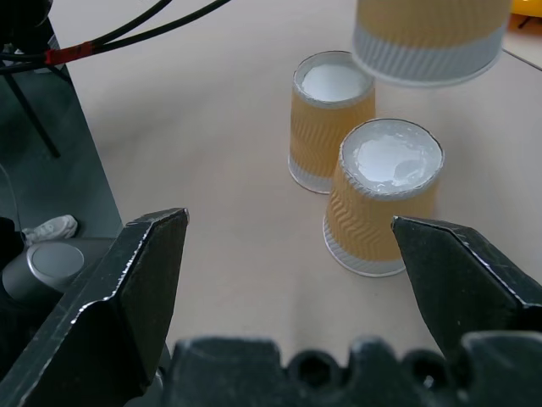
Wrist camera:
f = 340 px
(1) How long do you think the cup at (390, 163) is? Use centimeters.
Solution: 10.0 centimeters.
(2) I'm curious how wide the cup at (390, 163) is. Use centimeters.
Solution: 5.4 centimeters.
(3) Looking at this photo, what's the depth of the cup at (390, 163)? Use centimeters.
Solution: 17.0 centimeters.
